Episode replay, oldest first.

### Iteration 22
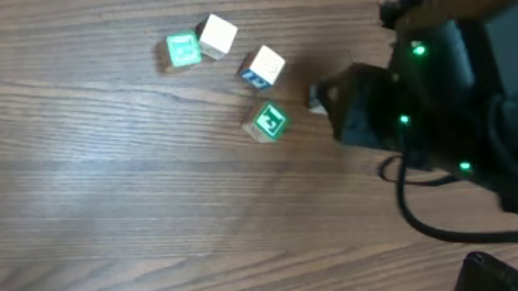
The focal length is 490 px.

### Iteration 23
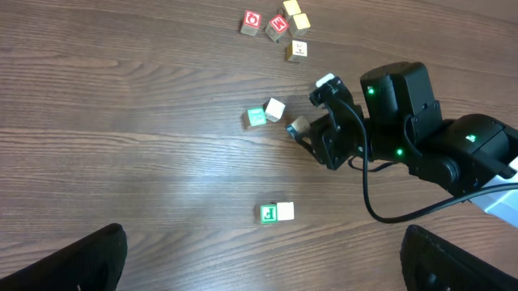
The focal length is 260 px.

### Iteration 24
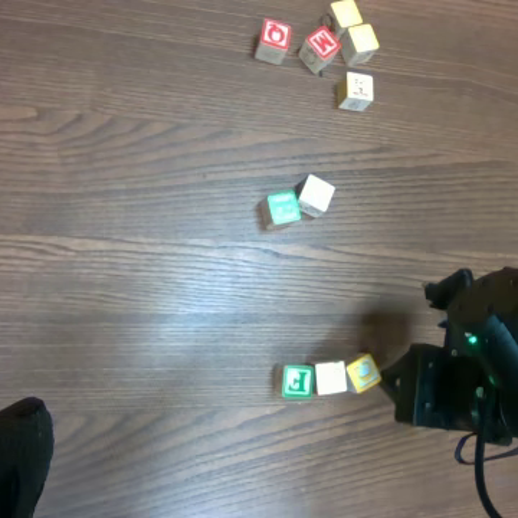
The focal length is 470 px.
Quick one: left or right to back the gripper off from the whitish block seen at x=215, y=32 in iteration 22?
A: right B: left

B: left

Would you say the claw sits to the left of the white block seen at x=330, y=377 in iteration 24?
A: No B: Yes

B: Yes

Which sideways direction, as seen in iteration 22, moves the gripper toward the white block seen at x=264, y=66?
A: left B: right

B: right

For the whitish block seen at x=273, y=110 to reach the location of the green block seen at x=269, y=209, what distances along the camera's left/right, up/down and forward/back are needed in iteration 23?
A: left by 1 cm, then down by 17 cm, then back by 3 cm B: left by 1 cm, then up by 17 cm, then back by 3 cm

A: left by 1 cm, then down by 17 cm, then back by 3 cm

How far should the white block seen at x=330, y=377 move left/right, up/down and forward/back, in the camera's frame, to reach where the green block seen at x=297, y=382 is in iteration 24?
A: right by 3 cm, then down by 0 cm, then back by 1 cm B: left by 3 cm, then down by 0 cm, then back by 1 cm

B: left by 3 cm, then down by 0 cm, then back by 1 cm

